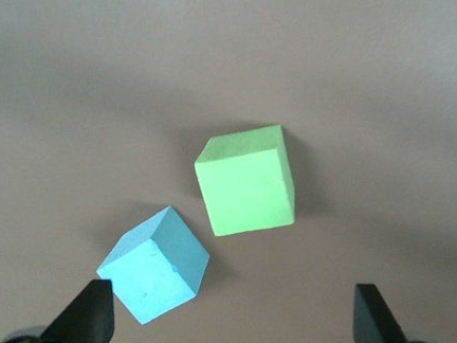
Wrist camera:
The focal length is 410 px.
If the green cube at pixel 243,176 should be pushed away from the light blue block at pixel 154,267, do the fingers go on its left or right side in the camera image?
left
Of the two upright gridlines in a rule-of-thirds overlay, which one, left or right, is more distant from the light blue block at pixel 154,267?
right
